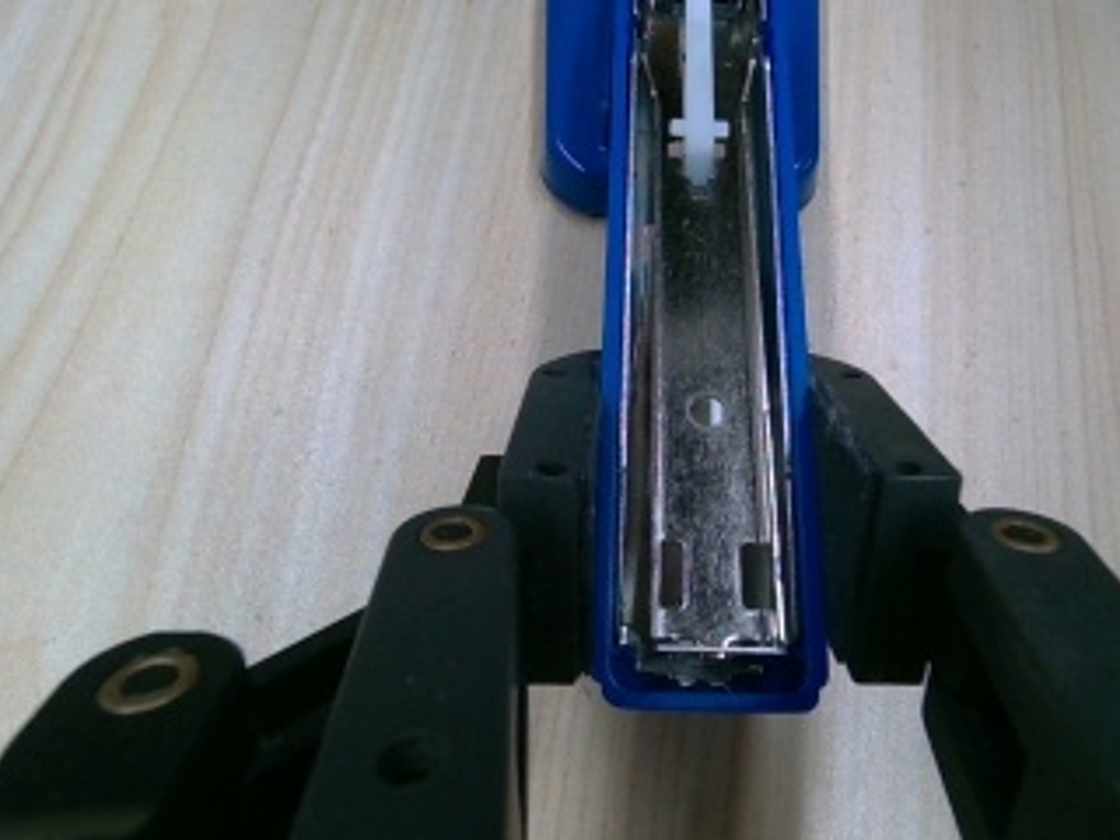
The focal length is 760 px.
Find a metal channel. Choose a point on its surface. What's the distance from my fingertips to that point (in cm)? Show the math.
Where the fingertips would meet: at (712, 433), depth ≈ 11.2 cm
Metal channel: at (708, 603), depth ≈ 8.3 cm
Forward = object depth - fingertip depth = 8.3 - 11.2 = -2.9 cm
Right of the fingertips ≈ -0.3 cm
Down from the fingertips ≈ 1.8 cm
Straight-line distance = sqrt(forward^2 + right^2 + down^2) = sqrt((-2.9)^2 + (-0.3)^2 + 1.8^2) = 3.4 cm
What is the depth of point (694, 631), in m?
0.081
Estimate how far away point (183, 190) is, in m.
0.137
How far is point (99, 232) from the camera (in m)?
0.134
